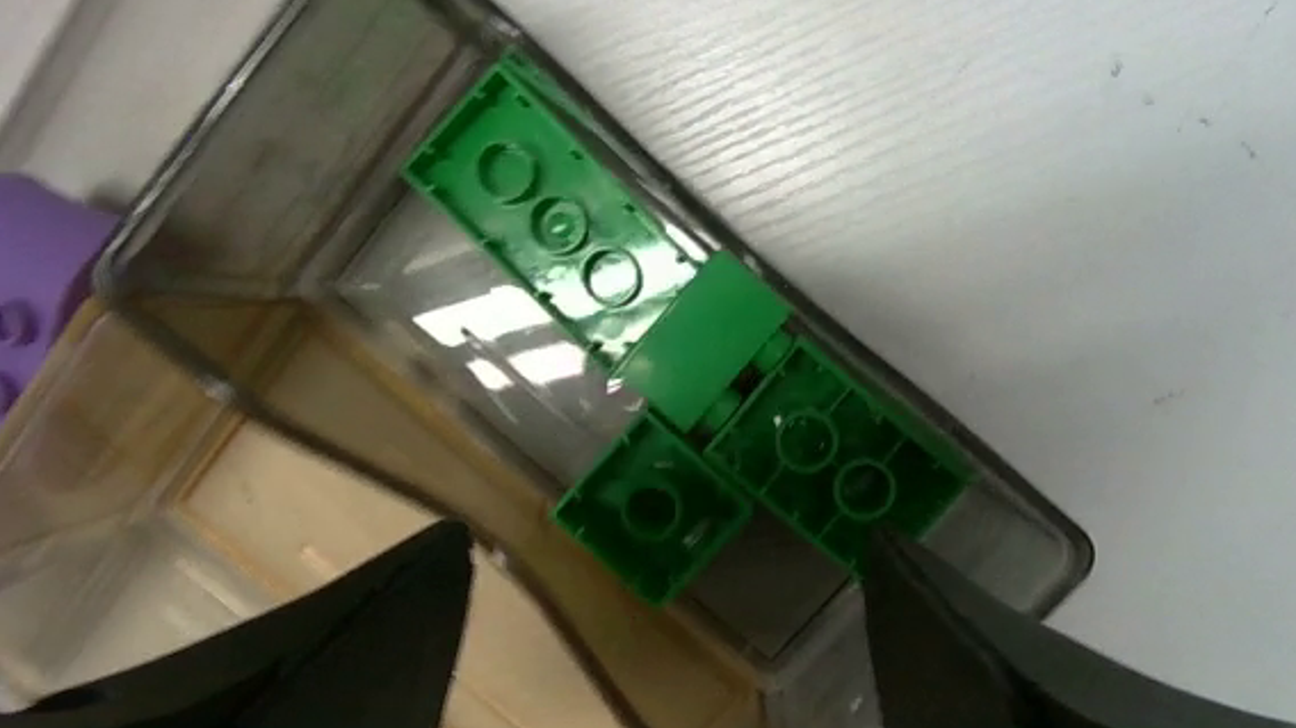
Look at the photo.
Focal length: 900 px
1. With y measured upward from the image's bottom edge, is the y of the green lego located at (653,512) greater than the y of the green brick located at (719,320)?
No.
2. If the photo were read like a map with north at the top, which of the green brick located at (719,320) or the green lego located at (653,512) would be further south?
The green lego.
